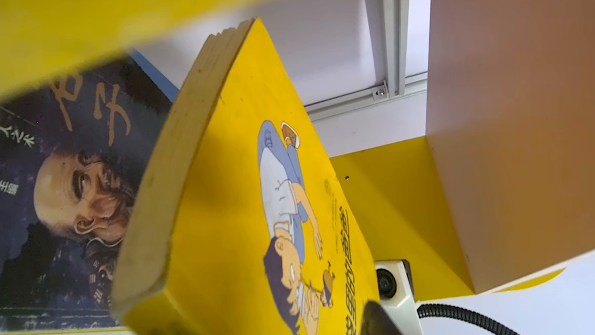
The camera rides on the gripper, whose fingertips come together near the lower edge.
Question: The yellow book: lateral and vertical shift needed to align the TCP? Reply in plain English.
Answer: 0 millimeters to the left and 7 millimeters up to line up with the yellow book.

